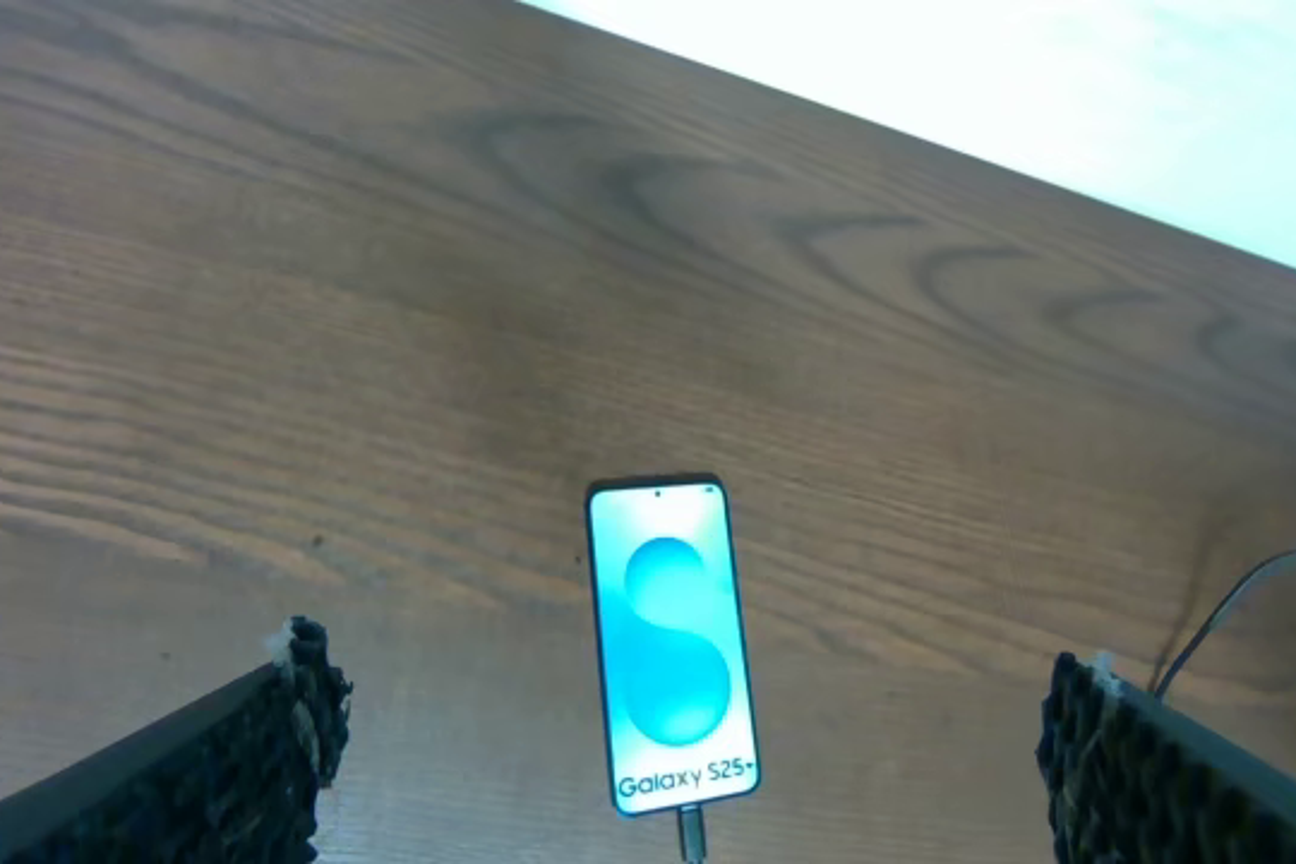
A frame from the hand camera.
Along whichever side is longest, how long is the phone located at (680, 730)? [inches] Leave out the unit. 6
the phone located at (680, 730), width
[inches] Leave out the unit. 3
